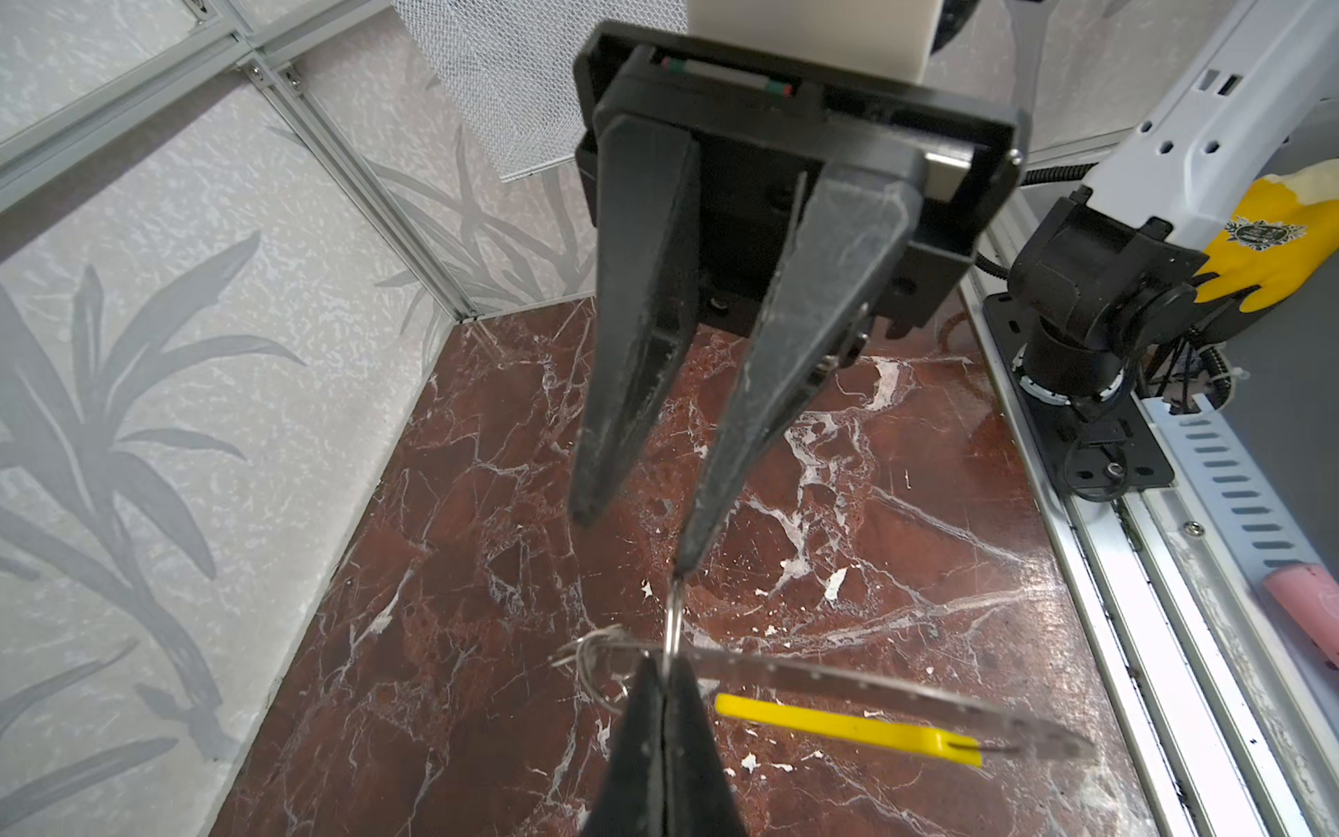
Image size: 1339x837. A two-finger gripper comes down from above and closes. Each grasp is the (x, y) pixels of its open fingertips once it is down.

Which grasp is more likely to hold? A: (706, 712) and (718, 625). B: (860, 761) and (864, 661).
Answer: B

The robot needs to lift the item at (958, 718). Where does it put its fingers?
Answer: [[838, 651], [840, 761]]

